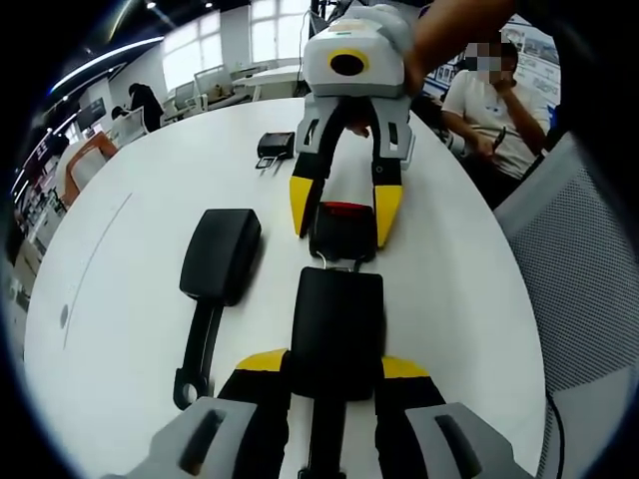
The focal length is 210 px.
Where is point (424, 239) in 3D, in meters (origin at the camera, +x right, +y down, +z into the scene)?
(0.088, -0.017, 0.180)

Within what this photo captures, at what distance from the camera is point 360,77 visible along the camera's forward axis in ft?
0.381

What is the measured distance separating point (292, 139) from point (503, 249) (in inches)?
11.63

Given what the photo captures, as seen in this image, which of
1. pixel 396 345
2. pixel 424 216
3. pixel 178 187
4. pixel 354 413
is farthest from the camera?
pixel 178 187

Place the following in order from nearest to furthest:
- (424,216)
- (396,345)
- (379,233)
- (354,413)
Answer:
(354,413) < (396,345) < (379,233) < (424,216)

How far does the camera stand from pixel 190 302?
5.44 inches

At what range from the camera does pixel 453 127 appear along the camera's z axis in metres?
0.681

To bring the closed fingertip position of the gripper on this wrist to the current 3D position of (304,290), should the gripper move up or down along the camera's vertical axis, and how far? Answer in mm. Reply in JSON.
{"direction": "up", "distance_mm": 40}

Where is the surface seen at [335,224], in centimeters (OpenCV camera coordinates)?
(0.6, -2.5, 15.9)

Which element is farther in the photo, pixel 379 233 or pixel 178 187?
pixel 178 187

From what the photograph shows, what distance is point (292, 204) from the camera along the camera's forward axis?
173 millimetres

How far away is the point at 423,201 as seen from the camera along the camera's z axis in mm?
212

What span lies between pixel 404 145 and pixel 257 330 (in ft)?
0.581

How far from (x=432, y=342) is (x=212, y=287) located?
155 mm

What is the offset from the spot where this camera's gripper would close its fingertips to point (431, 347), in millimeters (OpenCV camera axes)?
(67, 3, 8)

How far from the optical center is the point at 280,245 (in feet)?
0.561

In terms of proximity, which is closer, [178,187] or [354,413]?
[354,413]

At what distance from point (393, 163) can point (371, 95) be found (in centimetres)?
6.5

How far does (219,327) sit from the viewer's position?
129 mm

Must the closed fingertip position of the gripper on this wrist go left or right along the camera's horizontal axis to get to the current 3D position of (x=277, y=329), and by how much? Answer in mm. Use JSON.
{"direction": "left", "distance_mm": 37}

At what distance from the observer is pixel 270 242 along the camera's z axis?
17.2 centimetres

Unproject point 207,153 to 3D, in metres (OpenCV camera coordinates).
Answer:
(-0.205, -0.176, 0.282)

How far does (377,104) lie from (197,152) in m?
0.319

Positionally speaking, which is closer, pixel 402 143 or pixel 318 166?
pixel 402 143

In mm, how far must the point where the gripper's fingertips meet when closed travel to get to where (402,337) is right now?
49

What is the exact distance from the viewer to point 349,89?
13.2 centimetres

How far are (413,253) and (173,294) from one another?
0.680 feet
